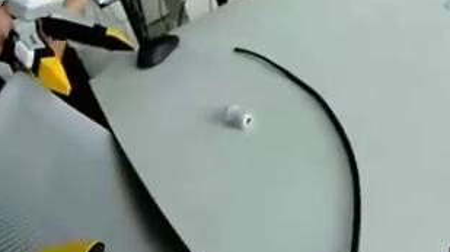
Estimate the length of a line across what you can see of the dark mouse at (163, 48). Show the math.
Actual size ~ 8.0 cm
Opposite edges: (137, 58), (178, 44)
Size in the image = sqrt((178 - 137)**2 + (58 - 44)**2) = 43 px
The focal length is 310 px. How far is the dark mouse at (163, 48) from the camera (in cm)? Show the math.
Depth = focal length * actual size / size in the image = 310 * 8.0 / 43 = 57.7 cm
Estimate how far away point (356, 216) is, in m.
0.23
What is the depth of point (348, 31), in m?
0.49
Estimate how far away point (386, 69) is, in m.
0.39
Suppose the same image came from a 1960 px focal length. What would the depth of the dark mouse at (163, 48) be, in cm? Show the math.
Depth = focal length * actual size / size in the image = 1960 * 8.0 / 43 = 364.7 cm
